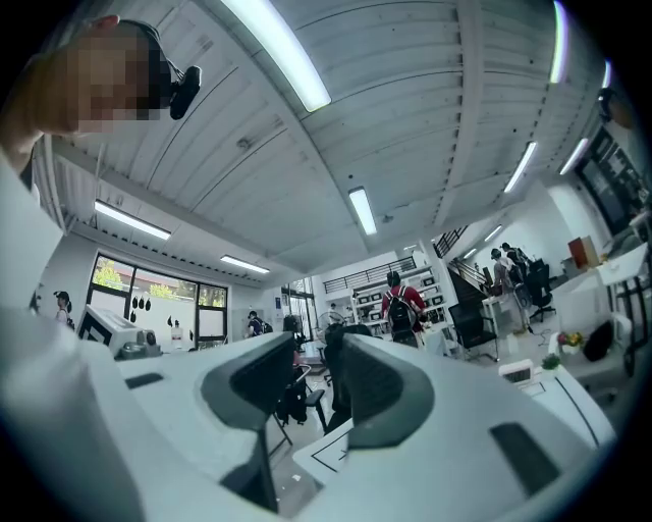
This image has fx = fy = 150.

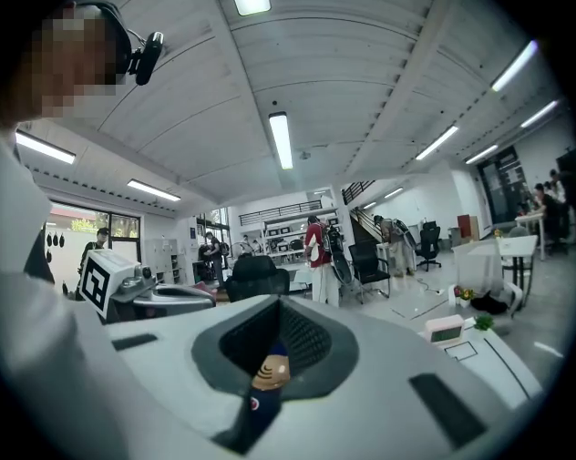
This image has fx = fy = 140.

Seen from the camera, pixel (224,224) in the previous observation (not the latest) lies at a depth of 2.3 m.
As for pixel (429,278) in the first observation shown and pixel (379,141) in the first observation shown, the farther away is pixel (429,278) in the first observation shown.
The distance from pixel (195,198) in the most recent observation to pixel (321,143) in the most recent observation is 3.4 m.
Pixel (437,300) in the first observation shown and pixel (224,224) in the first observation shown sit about 4.2 m from each other.
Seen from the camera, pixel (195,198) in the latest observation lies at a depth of 3.3 m.
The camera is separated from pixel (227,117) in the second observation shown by 1.4 m.
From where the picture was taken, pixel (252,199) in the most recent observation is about 3.7 m away.
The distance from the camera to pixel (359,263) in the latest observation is 2.3 m.
